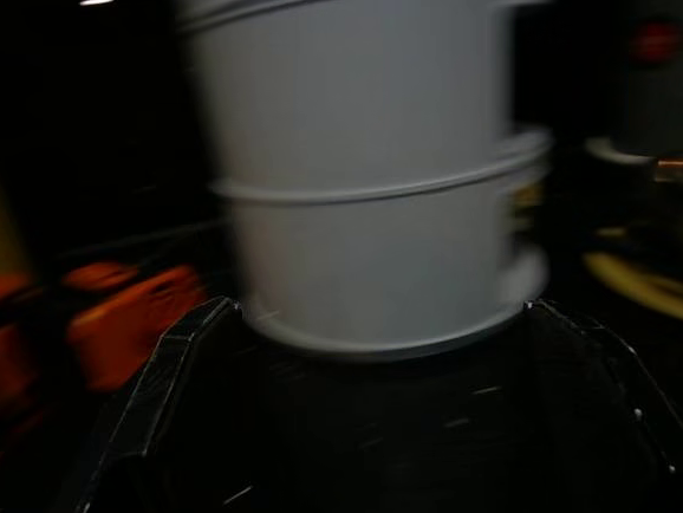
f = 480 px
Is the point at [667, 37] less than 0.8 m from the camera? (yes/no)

yes

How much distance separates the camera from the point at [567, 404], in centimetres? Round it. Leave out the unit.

8

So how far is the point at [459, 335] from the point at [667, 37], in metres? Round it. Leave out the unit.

0.37

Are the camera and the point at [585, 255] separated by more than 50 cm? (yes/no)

no

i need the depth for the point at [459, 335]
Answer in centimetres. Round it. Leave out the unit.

30

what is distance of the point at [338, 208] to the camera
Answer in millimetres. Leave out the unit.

270

